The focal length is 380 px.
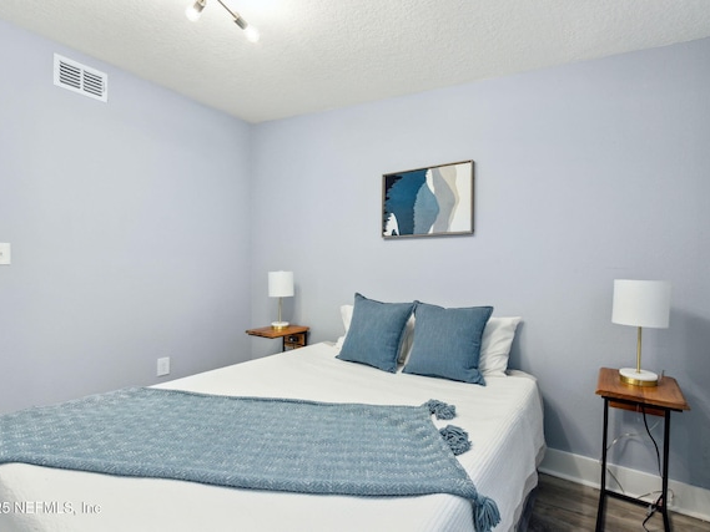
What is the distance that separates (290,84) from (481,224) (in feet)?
5.49

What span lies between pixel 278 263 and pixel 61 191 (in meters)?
1.61

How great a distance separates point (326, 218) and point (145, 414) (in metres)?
2.02

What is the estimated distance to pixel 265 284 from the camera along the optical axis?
355 cm

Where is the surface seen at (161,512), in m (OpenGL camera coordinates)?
(-0.47, -0.60, -0.93)

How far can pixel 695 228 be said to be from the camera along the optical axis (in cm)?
193

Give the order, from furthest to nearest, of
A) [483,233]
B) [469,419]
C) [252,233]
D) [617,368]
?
[252,233] > [483,233] > [617,368] > [469,419]

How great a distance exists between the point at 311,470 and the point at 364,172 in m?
2.32

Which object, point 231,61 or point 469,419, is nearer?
point 469,419

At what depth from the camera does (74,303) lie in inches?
94.6

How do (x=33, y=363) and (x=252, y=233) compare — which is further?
(x=252, y=233)

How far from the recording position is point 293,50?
2.25 m

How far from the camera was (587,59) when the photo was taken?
7.19 feet

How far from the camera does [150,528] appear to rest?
0.87 m

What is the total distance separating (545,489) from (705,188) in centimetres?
182

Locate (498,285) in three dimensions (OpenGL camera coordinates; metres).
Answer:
(0.94, -0.13, -2.44)

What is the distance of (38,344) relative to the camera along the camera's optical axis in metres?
2.25

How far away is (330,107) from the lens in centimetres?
311

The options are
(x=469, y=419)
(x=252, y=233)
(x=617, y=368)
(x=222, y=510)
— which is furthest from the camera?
(x=252, y=233)

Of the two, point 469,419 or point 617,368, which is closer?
point 469,419

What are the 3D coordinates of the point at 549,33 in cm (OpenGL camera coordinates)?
(103, 124, -198)

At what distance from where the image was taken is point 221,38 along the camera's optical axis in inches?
84.6

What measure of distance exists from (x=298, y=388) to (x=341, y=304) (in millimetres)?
1216
